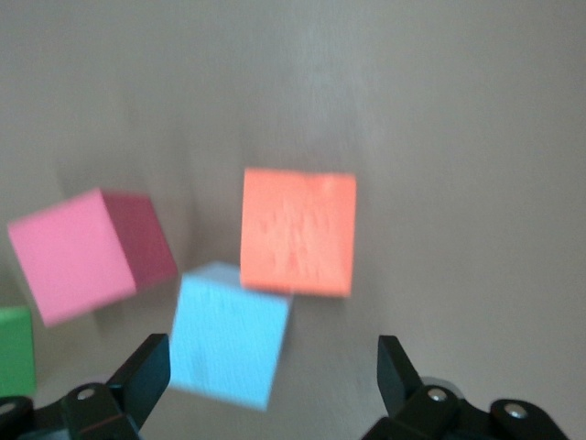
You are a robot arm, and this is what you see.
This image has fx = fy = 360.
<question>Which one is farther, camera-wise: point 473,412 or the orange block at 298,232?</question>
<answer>The orange block at 298,232, it's more distant.</answer>
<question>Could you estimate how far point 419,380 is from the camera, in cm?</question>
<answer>I'd say 11.7 centimetres.</answer>
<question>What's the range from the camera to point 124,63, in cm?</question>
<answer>Point 124,63 sits about 25.2 centimetres away.</answer>
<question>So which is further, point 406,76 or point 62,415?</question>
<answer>That's point 406,76.</answer>
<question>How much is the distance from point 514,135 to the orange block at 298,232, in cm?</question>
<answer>Straight line: 16.8 centimetres.</answer>
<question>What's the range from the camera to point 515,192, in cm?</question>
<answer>The camera is 24.1 centimetres from point 515,192.</answer>
